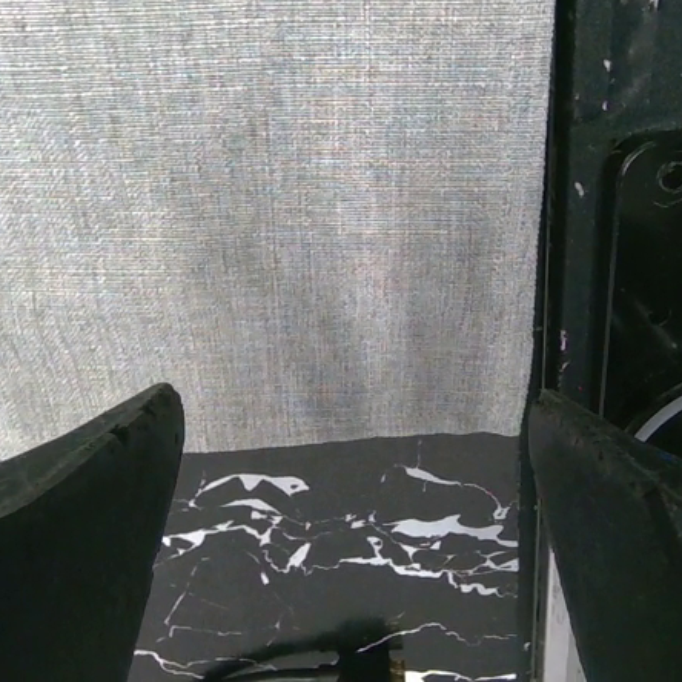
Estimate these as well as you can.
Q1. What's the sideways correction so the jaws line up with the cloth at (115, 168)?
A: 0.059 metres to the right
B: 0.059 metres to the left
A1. B

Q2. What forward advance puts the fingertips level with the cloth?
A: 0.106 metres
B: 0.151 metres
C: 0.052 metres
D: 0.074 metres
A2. C

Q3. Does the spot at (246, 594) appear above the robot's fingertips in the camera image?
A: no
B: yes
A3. A

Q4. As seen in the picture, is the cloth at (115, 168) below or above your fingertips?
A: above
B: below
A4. A

